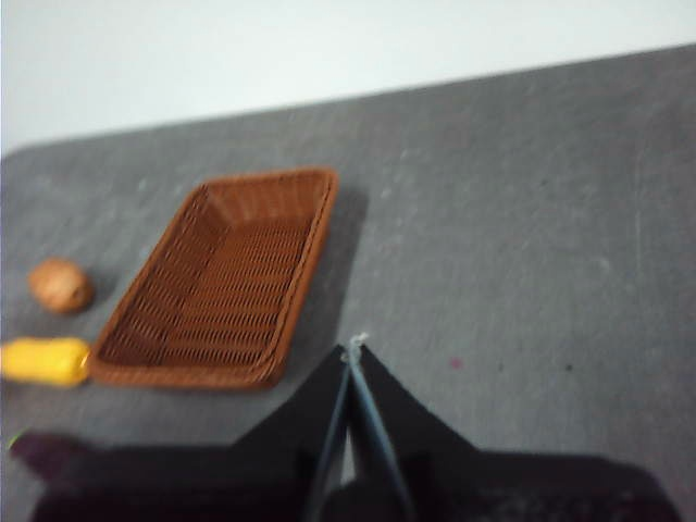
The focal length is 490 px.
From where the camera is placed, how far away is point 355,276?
518 mm

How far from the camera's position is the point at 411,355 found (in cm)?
43.8

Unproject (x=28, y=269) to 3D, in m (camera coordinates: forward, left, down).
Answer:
(0.671, 0.446, 0.013)

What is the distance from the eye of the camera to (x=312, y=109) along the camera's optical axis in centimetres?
80.3

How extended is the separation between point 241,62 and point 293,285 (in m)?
0.501

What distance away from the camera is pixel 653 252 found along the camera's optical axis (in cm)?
45.3

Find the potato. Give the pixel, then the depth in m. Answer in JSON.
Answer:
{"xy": [60, 285], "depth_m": 0.557}

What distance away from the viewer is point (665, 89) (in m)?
0.613

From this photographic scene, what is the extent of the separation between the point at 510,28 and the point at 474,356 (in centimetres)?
49.1

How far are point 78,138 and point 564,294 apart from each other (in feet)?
2.980

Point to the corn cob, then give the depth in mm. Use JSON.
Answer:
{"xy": [42, 362], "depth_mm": 491}

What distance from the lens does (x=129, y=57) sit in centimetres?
82.1

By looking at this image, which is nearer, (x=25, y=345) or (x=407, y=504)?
(x=407, y=504)

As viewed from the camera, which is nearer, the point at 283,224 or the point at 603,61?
the point at 283,224

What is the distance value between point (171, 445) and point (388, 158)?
426 mm

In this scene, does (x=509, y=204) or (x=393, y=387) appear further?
(x=509, y=204)

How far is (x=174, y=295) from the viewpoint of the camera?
53.2cm

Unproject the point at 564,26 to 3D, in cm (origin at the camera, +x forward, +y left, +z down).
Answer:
(66.9, -28.2, -31.6)

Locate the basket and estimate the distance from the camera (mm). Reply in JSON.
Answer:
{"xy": [223, 283], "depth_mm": 554}

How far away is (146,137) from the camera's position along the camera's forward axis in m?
0.876
